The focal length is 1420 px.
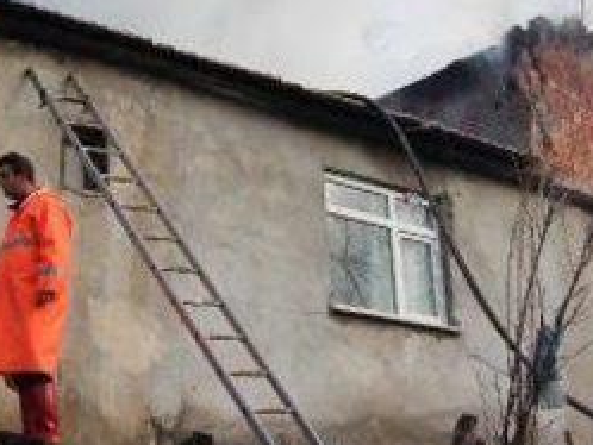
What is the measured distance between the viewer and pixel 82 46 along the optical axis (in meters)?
10.3

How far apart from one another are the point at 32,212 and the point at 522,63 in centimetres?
1032

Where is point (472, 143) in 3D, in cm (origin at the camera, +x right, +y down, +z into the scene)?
(161, -72, 1316)

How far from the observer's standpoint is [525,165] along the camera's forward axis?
13.1 m

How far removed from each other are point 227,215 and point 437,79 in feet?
29.9

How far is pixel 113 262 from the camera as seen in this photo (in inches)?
399

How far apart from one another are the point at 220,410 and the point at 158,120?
2.24m

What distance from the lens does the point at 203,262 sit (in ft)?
35.4

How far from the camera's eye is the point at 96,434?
9.73 m

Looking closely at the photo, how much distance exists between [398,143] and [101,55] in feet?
11.1

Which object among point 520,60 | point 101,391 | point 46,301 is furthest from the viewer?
point 520,60

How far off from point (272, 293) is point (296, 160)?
1.27 metres

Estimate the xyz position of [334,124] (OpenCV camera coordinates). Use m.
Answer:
(0.32, -0.84, 12.21)

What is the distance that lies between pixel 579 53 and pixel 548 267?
2767 millimetres

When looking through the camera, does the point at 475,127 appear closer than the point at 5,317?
No

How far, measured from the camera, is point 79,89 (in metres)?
10.2

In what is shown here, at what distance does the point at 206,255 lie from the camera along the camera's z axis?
10.8 m

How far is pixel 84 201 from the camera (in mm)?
10121

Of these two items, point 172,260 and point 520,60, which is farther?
point 520,60

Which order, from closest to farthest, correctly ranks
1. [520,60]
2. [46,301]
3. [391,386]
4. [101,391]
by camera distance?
[46,301] < [101,391] < [391,386] < [520,60]

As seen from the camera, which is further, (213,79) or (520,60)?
(520,60)

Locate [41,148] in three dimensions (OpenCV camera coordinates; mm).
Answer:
(-1803, -522, 9972)

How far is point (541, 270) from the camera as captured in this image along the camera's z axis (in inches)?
538
